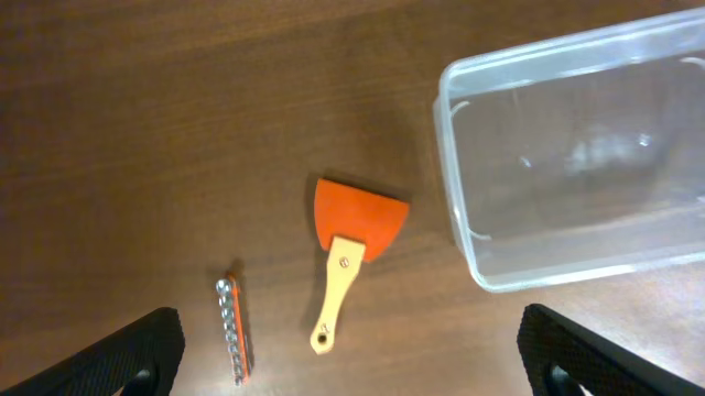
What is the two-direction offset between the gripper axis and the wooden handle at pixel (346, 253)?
Left by 0.8 centimetres, down by 14.4 centimetres.
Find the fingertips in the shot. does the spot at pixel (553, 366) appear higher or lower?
Lower.
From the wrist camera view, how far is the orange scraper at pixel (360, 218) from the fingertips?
About 27.9 centimetres.
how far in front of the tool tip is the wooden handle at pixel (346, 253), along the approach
About 24.0 centimetres.
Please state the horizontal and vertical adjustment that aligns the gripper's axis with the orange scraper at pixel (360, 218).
Right by 0.7 centimetres, down by 11.1 centimetres.
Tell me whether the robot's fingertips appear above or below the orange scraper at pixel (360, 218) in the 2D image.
Below.
